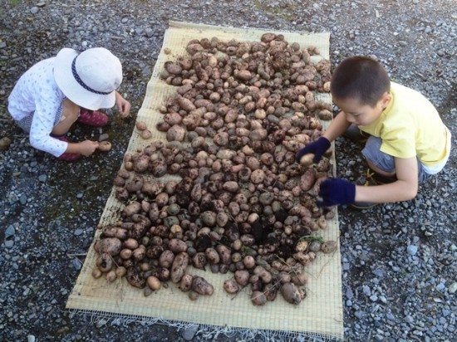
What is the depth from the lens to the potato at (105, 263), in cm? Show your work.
Opposite edges: (104, 252), (104, 272)
Actual size across the view ≈ 10.3 cm
Size in pixels = 272 - 252 = 20 px
Focal length ≈ 440 px
Distance from the camera = focal length · actual size / size in pixels = 440 · 10.3 / 20 = 226.6 cm
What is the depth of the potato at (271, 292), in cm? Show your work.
Opposite edges: (270, 282), (270, 301)
Actual size across the view ≈ 9.3 cm
Size in pixels = 301 - 282 = 19 px
Distance from the camera = focal length · actual size / size in pixels = 440 · 9.3 / 19 = 215.4 cm
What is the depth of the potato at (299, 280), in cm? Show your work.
Opposite edges: (291, 279), (307, 279)
Actual size across the view ≈ 8.3 cm
Size in pixels = 307 - 291 = 16 px
Distance from the camera = focal length · actual size / size in pixels = 440 · 8.3 / 16 = 228.3 cm
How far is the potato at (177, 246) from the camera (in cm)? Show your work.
Opposite edges: (168, 245), (187, 245)
Actual size across the view ≈ 10.0 cm
Size in pixels = 187 - 168 = 19 px
Distance from the camera = focal length · actual size / size in pixels = 440 · 10.0 / 19 = 231.6 cm
